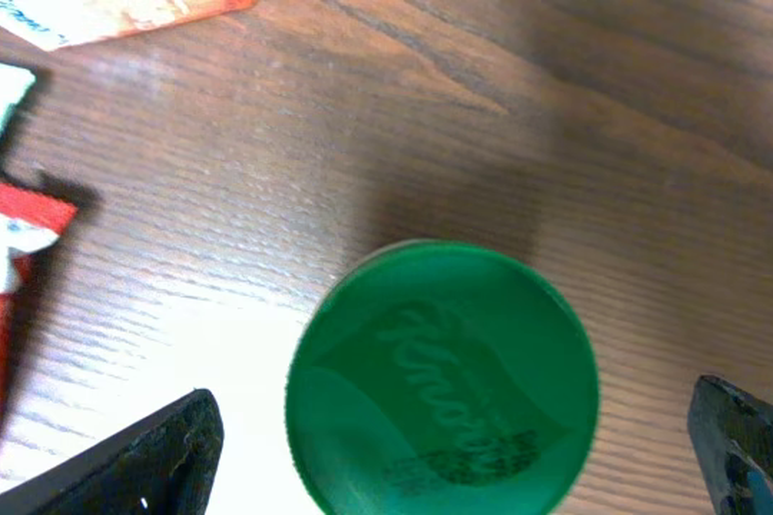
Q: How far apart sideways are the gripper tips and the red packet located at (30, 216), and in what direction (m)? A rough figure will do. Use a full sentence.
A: To be in line with the red packet located at (30, 216), the fingertips should slide 0.13 m left.
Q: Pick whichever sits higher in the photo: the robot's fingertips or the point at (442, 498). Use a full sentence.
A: In the photo, the robot's fingertips appear higher than the point at (442, 498).
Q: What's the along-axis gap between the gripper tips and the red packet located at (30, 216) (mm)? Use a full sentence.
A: Moving straight along its axis, the tool tip reaches the level of the red packet located at (30, 216) after 64 mm.
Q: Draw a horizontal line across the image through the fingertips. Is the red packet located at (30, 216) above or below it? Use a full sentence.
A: The red packet located at (30, 216) appears above the fingertips in the image.
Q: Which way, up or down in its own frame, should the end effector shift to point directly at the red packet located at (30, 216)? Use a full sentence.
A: In the gripper frame, the vertical direction toward the red packet located at (30, 216) is up.
